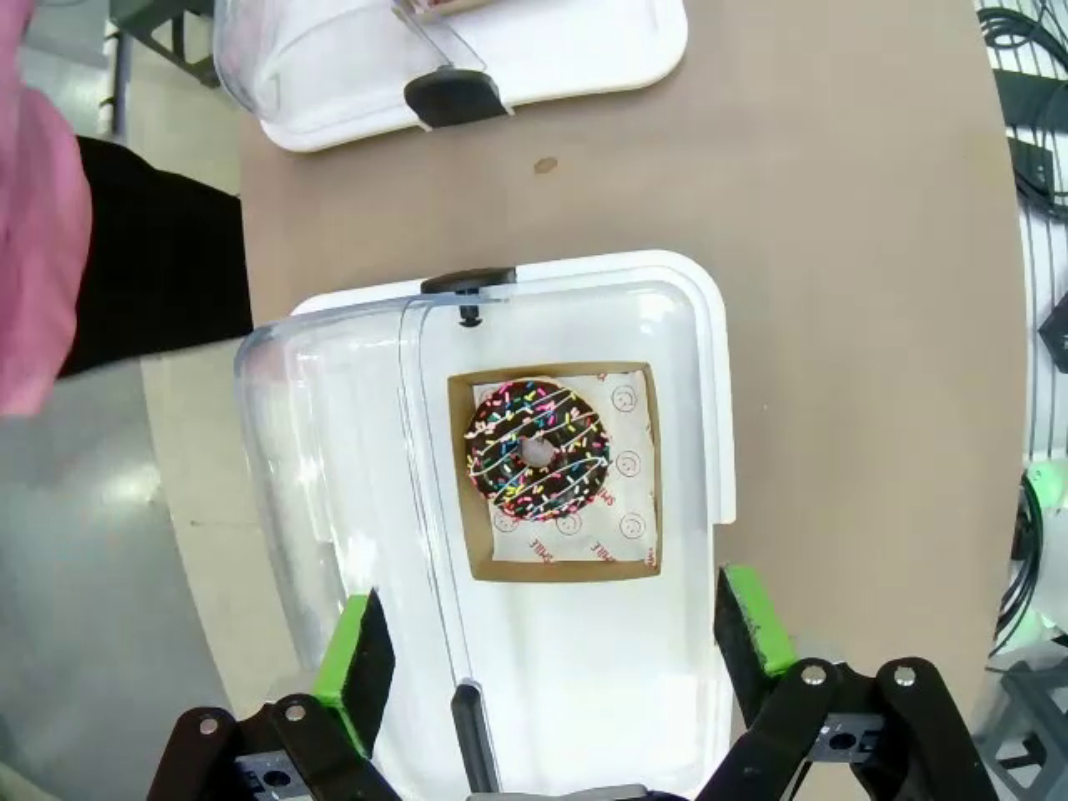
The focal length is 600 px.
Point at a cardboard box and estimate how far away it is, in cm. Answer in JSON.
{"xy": [461, 384], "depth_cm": 38.4}
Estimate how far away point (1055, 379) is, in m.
0.470
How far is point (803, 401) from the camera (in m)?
0.383
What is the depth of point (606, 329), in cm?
38.3
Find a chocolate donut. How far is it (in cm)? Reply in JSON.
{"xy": [536, 438], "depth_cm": 37.2}
